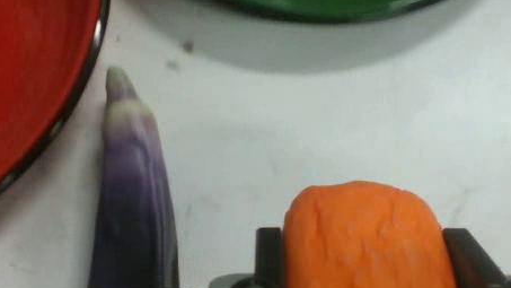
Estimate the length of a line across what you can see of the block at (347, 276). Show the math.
Actual span ≈ 3.9 cm
Opposite edges: (285, 279), (452, 272)
Apparent span = √((452 − 285)² + (279 − 272)²) = 167 px
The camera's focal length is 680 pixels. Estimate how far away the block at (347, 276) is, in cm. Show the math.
Distance = focal length × actual span / apparent span = 680 × 3.9 / 167 = 15.9 cm
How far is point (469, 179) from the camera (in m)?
0.288
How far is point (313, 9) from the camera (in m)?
0.290
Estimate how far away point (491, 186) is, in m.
0.287
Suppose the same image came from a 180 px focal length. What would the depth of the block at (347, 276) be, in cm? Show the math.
Distance = focal length × actual span / apparent span = 180 × 3.9 / 167 = 4.2 cm
